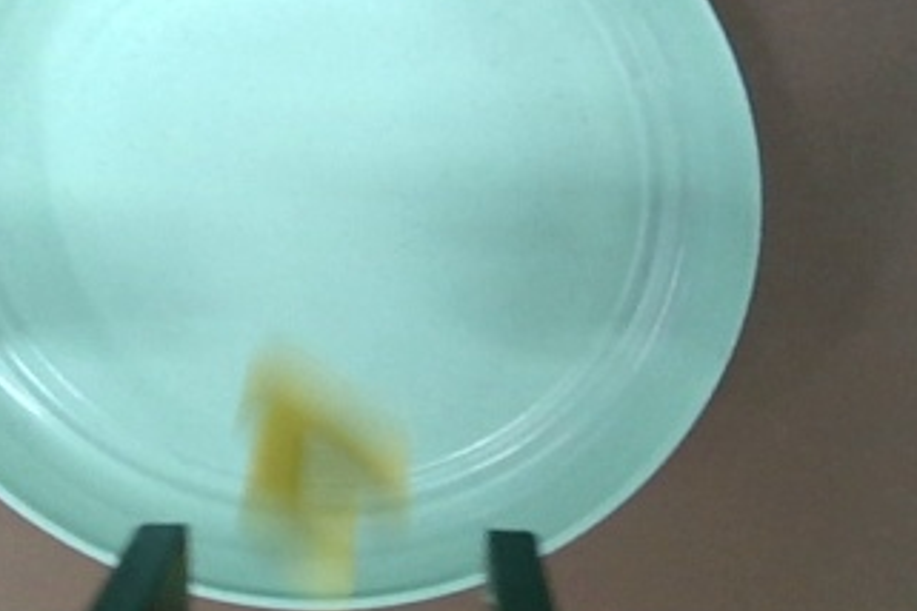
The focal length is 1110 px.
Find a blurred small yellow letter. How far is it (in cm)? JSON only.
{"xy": [321, 469], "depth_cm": 28.2}
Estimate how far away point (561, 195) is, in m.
0.252
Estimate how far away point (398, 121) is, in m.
0.249
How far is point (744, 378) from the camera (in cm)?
27.7
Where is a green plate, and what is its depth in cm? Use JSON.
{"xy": [52, 18], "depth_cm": 24.1}
